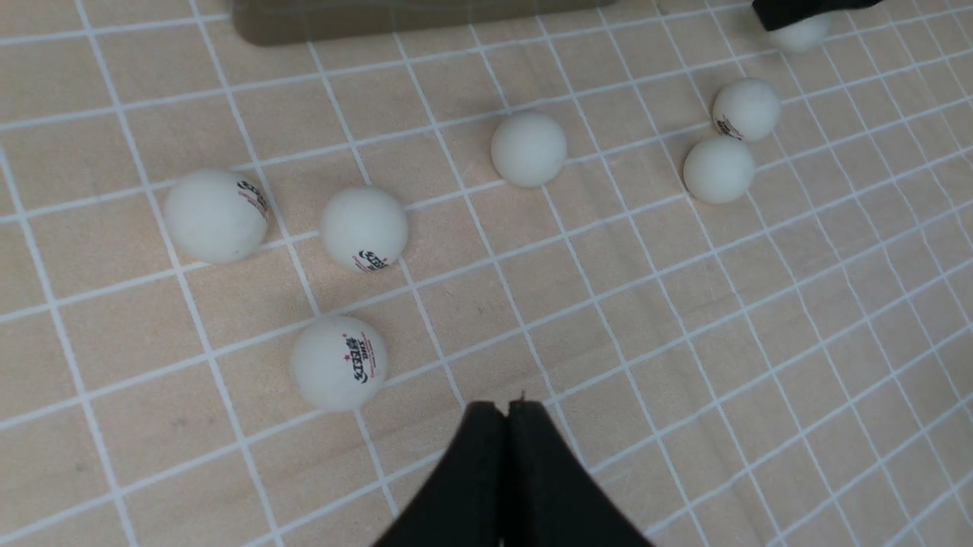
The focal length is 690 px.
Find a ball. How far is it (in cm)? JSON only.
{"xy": [214, 210], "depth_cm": 27.6}
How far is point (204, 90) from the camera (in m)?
0.328
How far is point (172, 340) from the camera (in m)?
0.291
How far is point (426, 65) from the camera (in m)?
0.382
